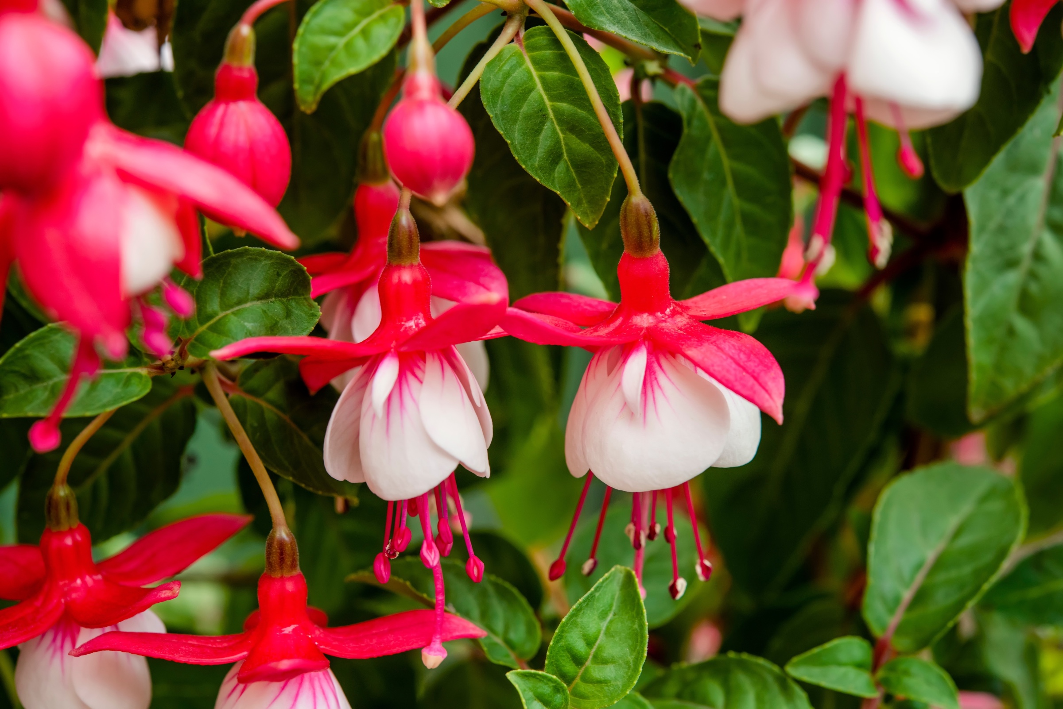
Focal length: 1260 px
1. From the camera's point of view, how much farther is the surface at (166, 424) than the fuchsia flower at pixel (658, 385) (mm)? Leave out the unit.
56
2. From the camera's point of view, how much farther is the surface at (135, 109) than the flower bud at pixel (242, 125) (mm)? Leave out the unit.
87
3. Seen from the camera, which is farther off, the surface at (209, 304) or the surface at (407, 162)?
surface at (209, 304)
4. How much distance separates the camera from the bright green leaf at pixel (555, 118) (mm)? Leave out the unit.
192
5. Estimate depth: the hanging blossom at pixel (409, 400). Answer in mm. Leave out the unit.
179
